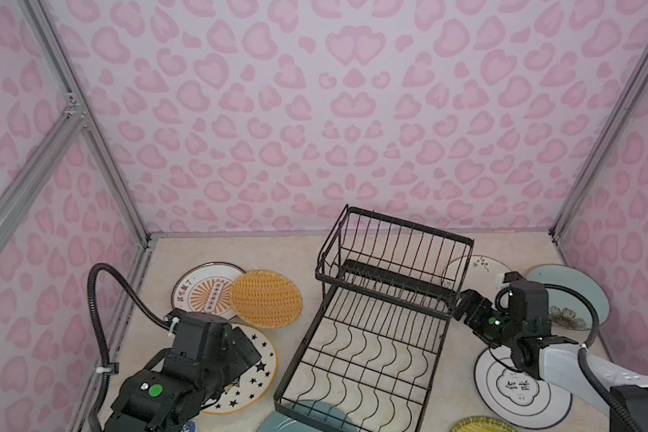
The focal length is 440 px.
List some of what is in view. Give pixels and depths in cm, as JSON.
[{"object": "orange woven round plate", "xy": [264, 299], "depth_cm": 106.5}, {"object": "black wire dish rack", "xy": [364, 373], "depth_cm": 93.3}, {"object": "white plate dark rings", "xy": [522, 399], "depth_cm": 91.4}, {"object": "white plate floral sprigs", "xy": [482, 274], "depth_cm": 88.9}, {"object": "white plate black stars", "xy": [257, 382], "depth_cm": 93.5}, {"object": "white plate orange sunburst", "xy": [207, 288], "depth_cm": 110.5}]
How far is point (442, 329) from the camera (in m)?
1.010
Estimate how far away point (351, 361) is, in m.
0.949
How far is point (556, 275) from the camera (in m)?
1.107
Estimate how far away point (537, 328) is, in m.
0.730
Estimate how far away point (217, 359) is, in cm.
59.3
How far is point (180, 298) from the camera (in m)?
1.075
